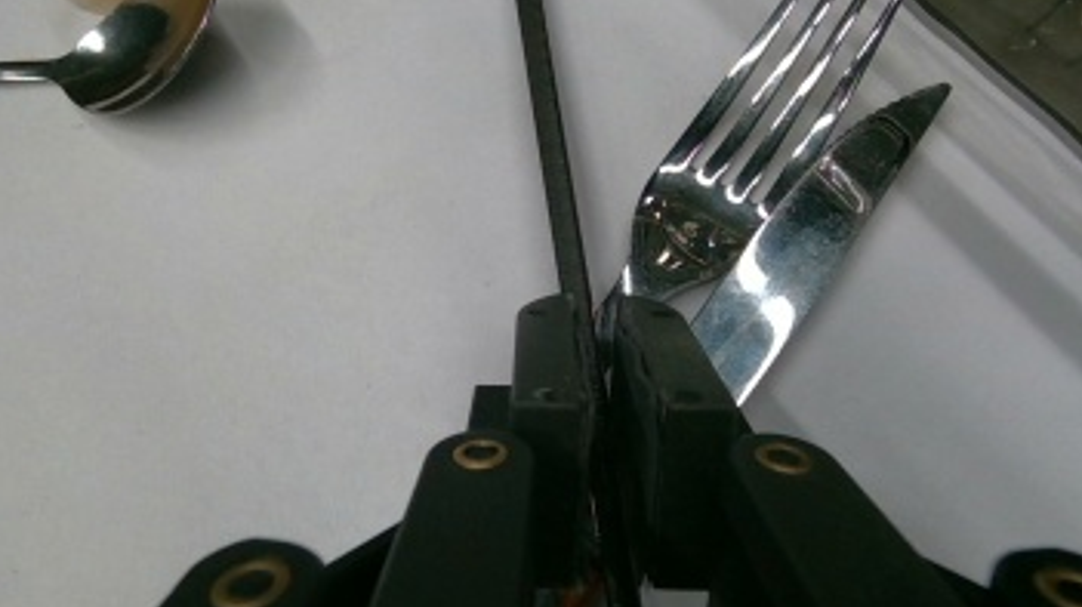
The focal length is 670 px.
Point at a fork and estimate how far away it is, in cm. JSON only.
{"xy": [701, 207], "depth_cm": 12.4}
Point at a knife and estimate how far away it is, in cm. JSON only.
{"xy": [756, 306], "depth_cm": 11.7}
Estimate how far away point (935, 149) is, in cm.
12.6
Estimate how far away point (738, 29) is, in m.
0.138
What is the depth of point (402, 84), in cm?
14.2
